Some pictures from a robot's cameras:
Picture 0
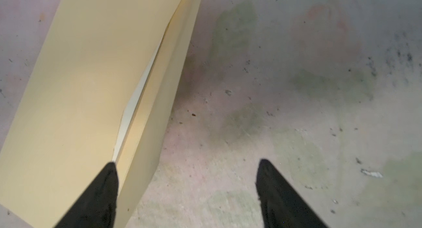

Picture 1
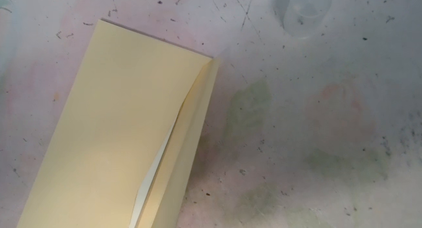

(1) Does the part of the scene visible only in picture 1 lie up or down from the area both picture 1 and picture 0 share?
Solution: Up
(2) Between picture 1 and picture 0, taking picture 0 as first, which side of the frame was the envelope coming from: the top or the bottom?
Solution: The top
